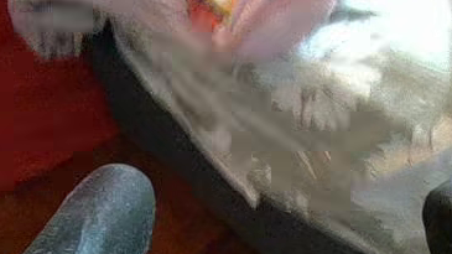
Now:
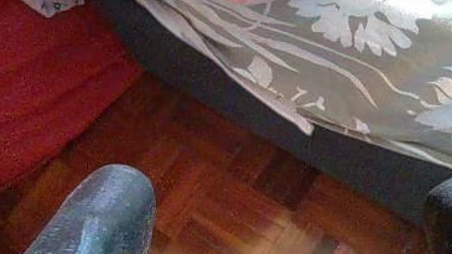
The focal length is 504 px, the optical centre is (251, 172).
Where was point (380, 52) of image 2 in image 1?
[324, 126]
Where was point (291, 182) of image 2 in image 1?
out of view
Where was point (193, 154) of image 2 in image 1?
hidden
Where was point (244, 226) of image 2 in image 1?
out of view
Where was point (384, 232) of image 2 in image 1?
out of view
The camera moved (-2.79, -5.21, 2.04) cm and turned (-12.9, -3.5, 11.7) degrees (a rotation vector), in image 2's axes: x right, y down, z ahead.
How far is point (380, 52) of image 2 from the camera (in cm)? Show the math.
Match in image 1: (324, 126)
Lens distortion: small
Corrected for the turn = (324, 126) rotated by (12.9, 3.5, -11.7) degrees = (337, -12)
Disparity in y = -12 − 52 = -64 px
Pixels from centre = -12 − 172 = -184 px
Depth = (focal length × move down − pixels from centre × move ahead) / disparity = (504 × (-5.21) − (-184) × 2.04) / (-64) = (-2625.84 − (-375.36)) / (-64) = -2250.48 / (-64) = 35.2 cm
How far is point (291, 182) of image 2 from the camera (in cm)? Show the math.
Match in image 1: out of view, so can't triangulate
Depth by eye ≈ 70.8 cm
